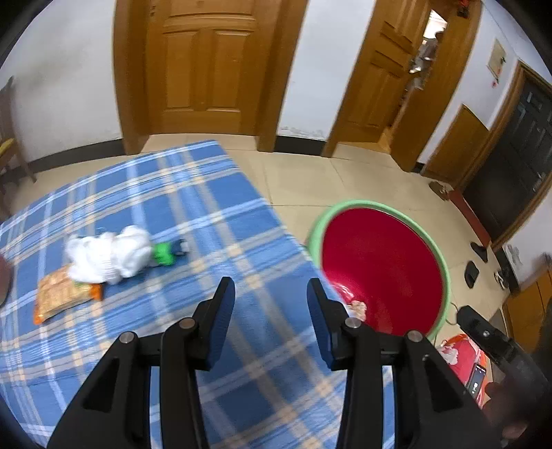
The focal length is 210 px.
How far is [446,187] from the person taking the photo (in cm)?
171.0

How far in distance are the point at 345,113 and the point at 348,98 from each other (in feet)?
0.351

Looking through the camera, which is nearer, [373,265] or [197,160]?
[197,160]

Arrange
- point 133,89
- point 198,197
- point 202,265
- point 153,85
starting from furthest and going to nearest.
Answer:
point 153,85
point 133,89
point 198,197
point 202,265

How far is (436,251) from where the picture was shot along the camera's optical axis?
0.273m

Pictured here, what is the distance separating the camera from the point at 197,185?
249 mm

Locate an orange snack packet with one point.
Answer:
(62,294)

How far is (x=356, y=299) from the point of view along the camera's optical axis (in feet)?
1.502

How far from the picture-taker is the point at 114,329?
127mm

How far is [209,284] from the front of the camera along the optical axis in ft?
0.574

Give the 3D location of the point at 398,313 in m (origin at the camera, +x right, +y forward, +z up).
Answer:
(0.239, 0.331, -0.162)

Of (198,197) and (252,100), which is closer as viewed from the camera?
(198,197)

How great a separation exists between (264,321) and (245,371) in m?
0.046

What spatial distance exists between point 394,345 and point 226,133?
1.530 m

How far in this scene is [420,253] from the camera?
30.6cm

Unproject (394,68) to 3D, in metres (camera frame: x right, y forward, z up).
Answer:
(0.992, 1.146, 1.310)

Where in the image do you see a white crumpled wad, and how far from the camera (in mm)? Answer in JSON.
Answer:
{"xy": [107, 256], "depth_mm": 127}

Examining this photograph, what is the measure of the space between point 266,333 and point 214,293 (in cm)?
5.5

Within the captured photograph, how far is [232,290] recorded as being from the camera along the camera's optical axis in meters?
0.114
